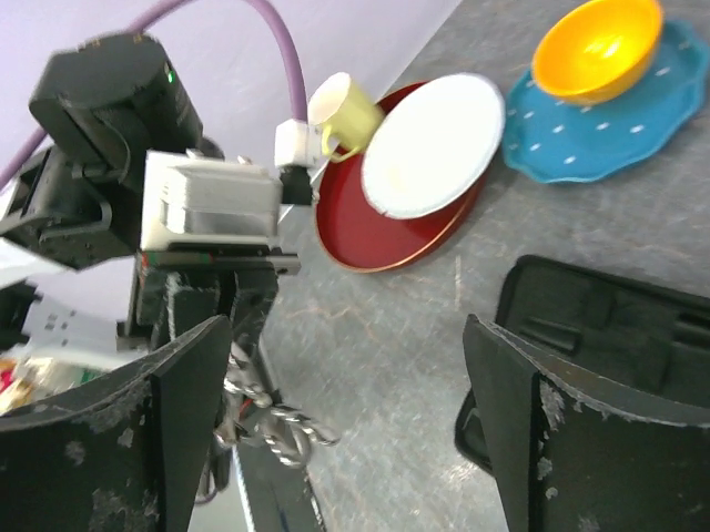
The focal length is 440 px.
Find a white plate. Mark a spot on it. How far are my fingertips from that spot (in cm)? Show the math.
Where the fingertips would meet: at (347, 327), depth ≈ 14.9 cm
White plate: at (437, 141), depth ≈ 57.6 cm
Ahead = object depth - fingertip depth = 57.6 - 14.9 = 42.7 cm
Right of the fingertips ≈ 11.5 cm
Down from the fingertips ≈ -18.8 cm
Straight-line distance = sqrt(ahead^2 + right^2 + down^2) = sqrt(42.7^2 + 11.5^2 + (-18.8)^2) = 48.1 cm
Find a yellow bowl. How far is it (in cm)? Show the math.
Position in the image: (595, 54)
Edges: (535, 52), (655, 52)
Size in the image = 655 - 535 = 120 px
Real size ≈ 11.2 cm
Depth = focal length * real size / size in the image = 440 * 11.2 / 120 = 41.1 cm
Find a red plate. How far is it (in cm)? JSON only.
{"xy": [368, 243], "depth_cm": 63.1}
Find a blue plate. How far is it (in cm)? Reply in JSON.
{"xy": [556, 141], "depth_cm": 47.7}
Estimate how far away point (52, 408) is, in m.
0.075
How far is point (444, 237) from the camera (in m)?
0.532
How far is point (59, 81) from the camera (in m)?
0.205
